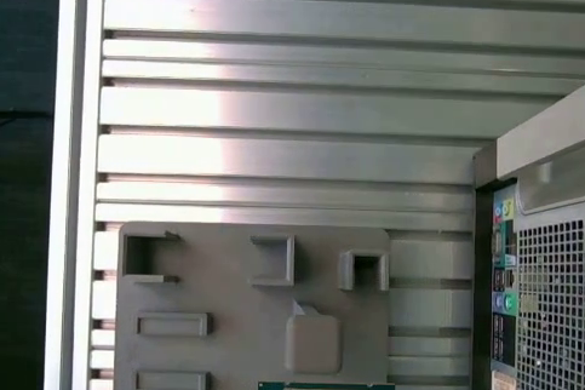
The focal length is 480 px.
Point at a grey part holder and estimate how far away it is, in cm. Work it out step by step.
Location: (213, 338)
Endpoints: (116, 352), (387, 359)
Size in the image = √((387 − 116)² + (359 − 352)²) = 271 px
Real size ≈ 21.7 cm
Distance = focal length × real size ÷ size in the image = 480 × 21.7 ÷ 271 = 38.4 cm
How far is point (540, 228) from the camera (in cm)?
31.3
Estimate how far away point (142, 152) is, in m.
0.39
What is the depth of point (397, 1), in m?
0.40
